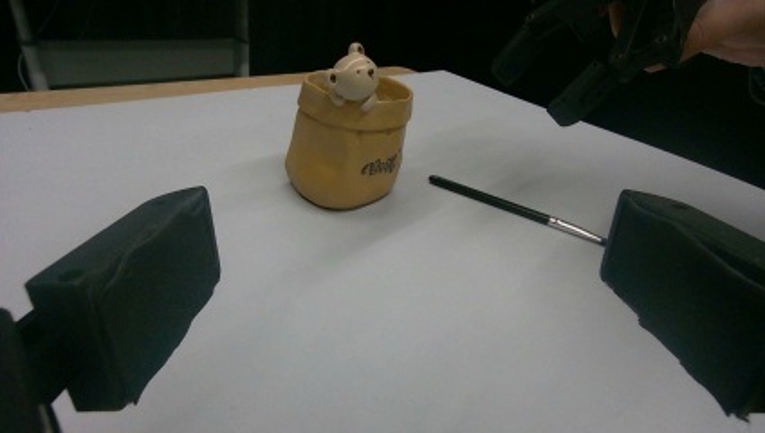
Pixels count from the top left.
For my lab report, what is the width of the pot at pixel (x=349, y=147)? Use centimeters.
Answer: The width across the pot at pixel (x=349, y=147) works out to 7.3 cm.
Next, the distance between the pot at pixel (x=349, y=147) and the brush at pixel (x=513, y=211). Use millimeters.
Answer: A string stretched from the pot at pixel (x=349, y=147) to the brush at pixel (x=513, y=211) would measure 152 mm.
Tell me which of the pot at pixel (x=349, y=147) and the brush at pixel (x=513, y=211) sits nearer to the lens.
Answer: Comparing how far the pot at pixel (x=349, y=147) and the brush at pixel (x=513, y=211) are from the camera, the nearer is the pot.
